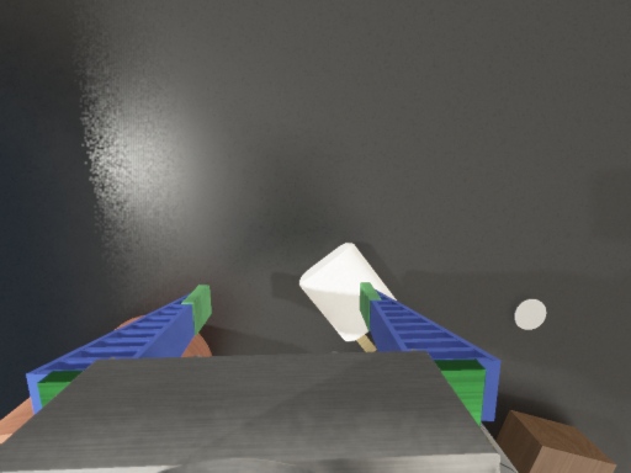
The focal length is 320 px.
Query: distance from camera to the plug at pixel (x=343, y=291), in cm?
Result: About 17.9 centimetres
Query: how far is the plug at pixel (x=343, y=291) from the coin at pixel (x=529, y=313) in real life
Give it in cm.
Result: About 12.8 centimetres
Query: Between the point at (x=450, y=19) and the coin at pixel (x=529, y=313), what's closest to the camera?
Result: The point at (x=450, y=19)
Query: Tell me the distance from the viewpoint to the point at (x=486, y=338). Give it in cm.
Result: About 21.1 centimetres
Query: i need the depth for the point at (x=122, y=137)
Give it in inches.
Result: About 7.1 inches
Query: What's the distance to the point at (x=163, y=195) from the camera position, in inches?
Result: About 7.3 inches
